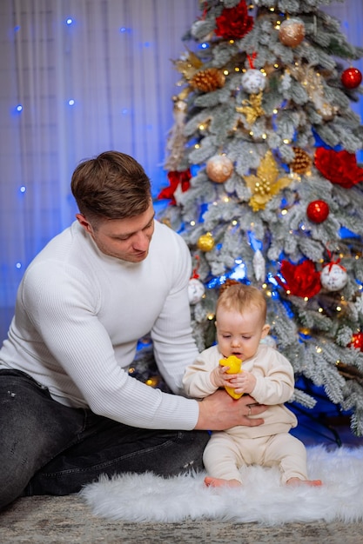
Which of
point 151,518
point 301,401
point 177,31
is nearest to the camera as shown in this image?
point 151,518

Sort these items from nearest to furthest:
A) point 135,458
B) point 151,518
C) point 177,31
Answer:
point 151,518
point 135,458
point 177,31

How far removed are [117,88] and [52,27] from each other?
0.51m

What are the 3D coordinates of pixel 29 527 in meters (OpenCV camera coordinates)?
(-0.42, 0.71, 1.88)

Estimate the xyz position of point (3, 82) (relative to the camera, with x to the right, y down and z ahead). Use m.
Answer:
(-1.03, -1.10, 3.95)

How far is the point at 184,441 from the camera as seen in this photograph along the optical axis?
2254 mm

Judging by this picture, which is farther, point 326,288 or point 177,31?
point 177,31

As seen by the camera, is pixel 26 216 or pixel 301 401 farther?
pixel 26 216

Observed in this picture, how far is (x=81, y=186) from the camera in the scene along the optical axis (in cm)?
193

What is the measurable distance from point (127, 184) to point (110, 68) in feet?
7.26

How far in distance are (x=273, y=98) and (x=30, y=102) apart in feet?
5.40

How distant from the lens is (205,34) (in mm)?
3010

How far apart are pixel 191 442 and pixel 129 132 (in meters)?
2.16

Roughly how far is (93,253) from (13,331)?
0.42 meters

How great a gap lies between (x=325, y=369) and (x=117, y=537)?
4.19 ft

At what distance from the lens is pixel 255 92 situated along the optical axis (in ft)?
9.52

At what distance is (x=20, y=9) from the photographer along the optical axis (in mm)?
3900

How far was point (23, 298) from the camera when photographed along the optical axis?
2.10 m

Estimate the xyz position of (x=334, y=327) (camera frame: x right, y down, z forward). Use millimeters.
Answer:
(652, 235, 2883)

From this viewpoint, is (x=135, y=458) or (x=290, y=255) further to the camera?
(x=290, y=255)

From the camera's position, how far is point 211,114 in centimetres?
301

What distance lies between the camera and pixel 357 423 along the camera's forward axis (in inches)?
106

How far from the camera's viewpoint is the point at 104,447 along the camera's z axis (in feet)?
7.39
